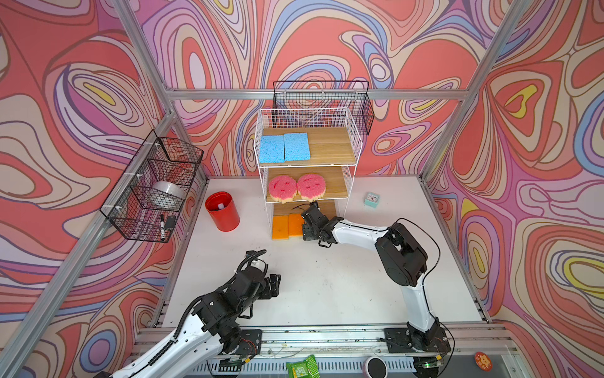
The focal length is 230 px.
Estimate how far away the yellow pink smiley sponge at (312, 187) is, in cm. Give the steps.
True size ≈ 10.0 cm
Edges: (297, 187), (326, 187)
Size in pixels = 326 - 297 = 29 px
Distance from the camera = focal length · true size / size in pixels = 230 · 10.0 / 29 = 79.3 cm
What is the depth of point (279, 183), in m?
0.819
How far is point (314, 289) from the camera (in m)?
0.858
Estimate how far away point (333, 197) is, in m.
0.837
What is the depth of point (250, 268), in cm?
61.2
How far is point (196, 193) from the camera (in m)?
1.204
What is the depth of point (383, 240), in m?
0.548
